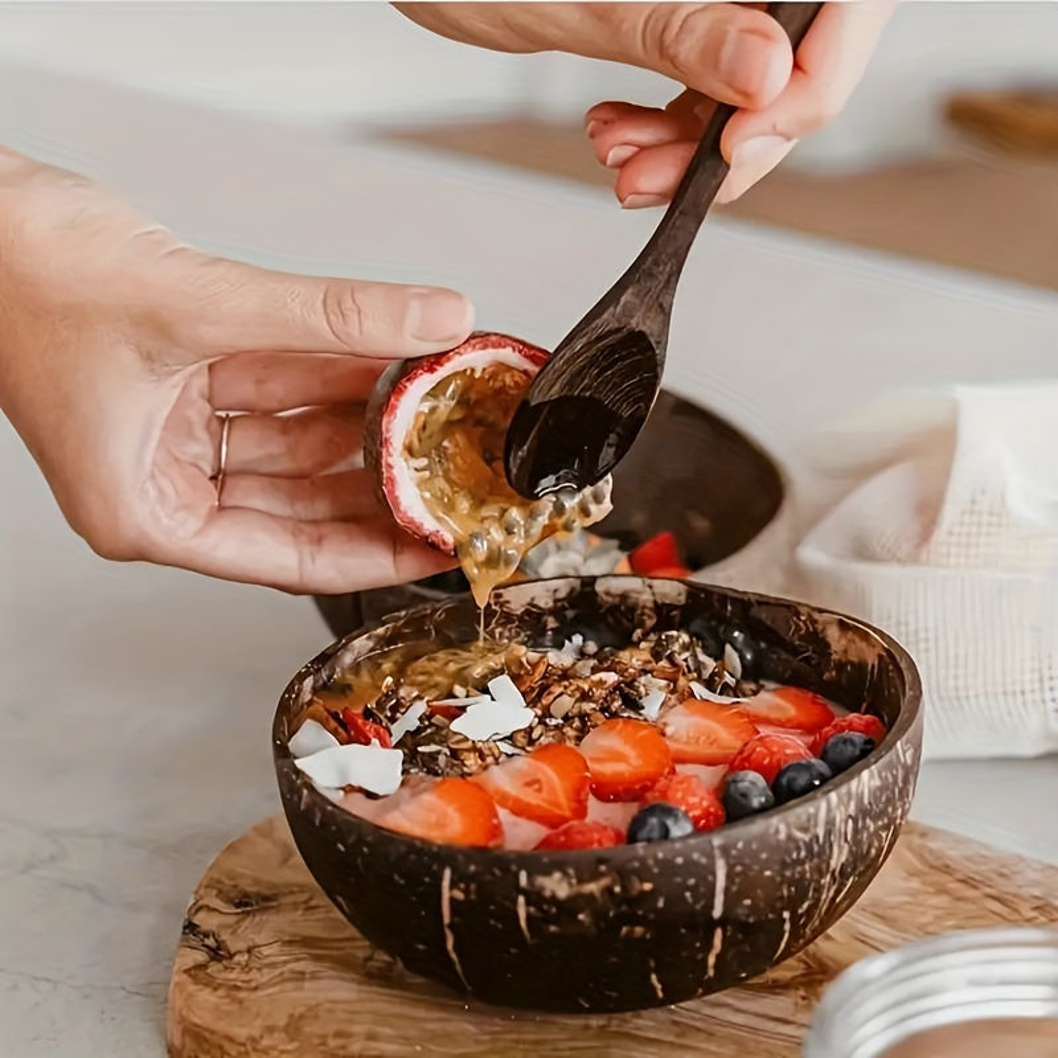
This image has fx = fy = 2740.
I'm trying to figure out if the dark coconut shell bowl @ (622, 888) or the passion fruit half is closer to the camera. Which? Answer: Of the dark coconut shell bowl @ (622, 888) and the passion fruit half, the one in front from the camera's view is the dark coconut shell bowl.
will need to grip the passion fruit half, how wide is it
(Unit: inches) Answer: Side to side, the width of the passion fruit half is about 2.0 in.
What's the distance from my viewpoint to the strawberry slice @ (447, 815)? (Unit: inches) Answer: The scene depth at the strawberry slice @ (447, 815) is 22.2 in.
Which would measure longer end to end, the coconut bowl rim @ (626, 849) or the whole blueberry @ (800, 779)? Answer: When the coconut bowl rim @ (626, 849) is compared to the whole blueberry @ (800, 779), the one with the greater longest dimension is the coconut bowl rim.
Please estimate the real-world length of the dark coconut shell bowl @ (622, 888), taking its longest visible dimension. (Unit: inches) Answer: Judging from the image, the dark coconut shell bowl @ (622, 888) is about 4.9 in long.
